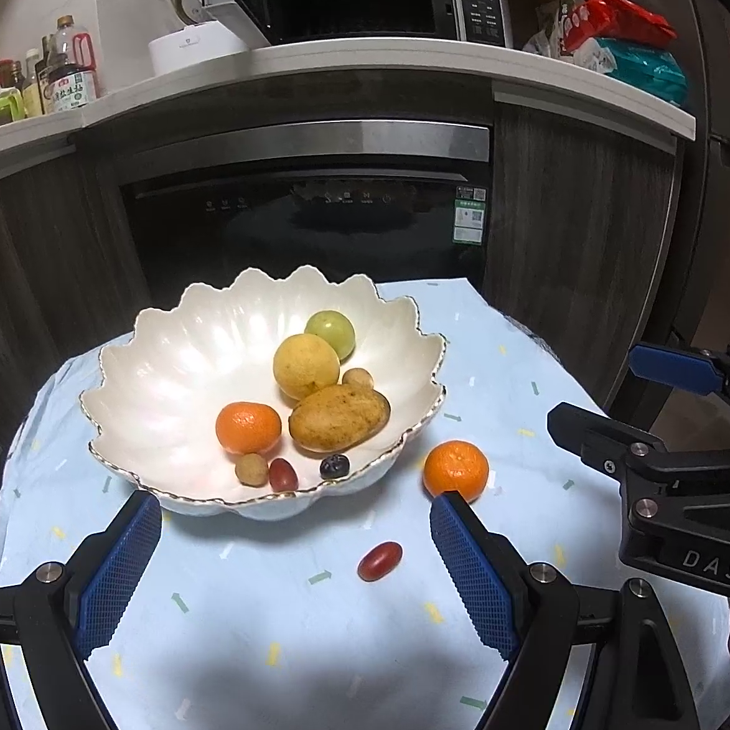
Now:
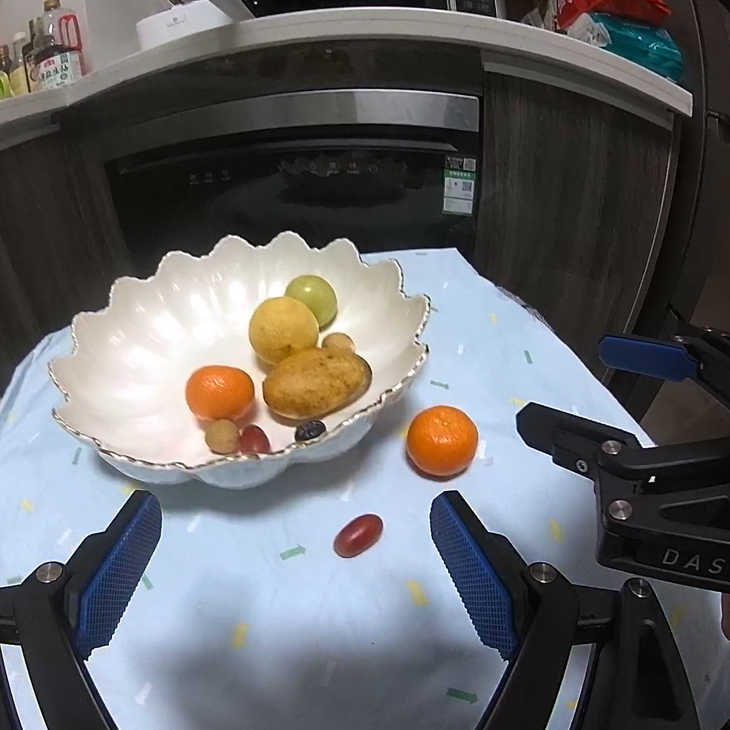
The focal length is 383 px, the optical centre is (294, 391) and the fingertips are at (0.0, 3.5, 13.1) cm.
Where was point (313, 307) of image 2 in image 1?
[333, 343]
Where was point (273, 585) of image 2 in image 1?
[303, 608]
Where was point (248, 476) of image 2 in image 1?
[283, 510]
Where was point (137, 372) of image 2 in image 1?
[164, 404]
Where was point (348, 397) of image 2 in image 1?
[368, 432]
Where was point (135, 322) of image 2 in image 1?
[161, 355]
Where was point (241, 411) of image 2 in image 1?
[269, 445]
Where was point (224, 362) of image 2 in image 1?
[253, 399]
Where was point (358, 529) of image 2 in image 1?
[379, 556]
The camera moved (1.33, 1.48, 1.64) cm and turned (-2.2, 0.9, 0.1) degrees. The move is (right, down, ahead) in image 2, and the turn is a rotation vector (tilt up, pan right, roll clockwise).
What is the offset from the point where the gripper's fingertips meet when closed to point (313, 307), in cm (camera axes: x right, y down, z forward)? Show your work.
Same point in image 1: (333, 343)
Lens distortion: small
Without the rotation = (333, 343) rotated by (2.2, -0.9, -0.1) degrees = (327, 328)
Shift in y = 328 - 307 = 21 px
Pixels from centre = 328 - 391 = -63 px
Depth = (focal length * move down - pixels from centre * move ahead) / shift = (383 * 1.48 - (-63) * 1.64) / 21 = (566.84 - (-103.32)) / 21 = 670.16 / 21 = 31.9 cm
Right of the camera = (x - centre x) * depth / focal length = (313 - 294) * 31.9 / 383 = 1.6 cm
Down from the camera = (y - centre y) * depth / focal length = (307 - 391) * 31.9 / 383 = -7.0 cm
Offset = (right, down, depth) - fingertips = (1.6, -7.0, 31.9) - (0.0, 3.5, 13.1) = (1.6, -10.5, 18.8) cm
If I closed now, would that point be between the fingertips? no
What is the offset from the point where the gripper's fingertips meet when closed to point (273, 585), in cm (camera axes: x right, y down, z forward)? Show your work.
Same point in image 1: (303, 608)
Lens distortion: too large to triangulate
Depth by eye ≈ 18.7 cm
Right of the camera ≈ -1.1 cm
Down from the camera ≈ 10.4 cm
Offset = (right, down, depth) - fingertips = (-1.1, 10.4, 18.7) - (0.0, 3.5, 13.1) = (-1.1, 6.9, 5.6) cm
If I closed now, would that point be between the fingertips? no
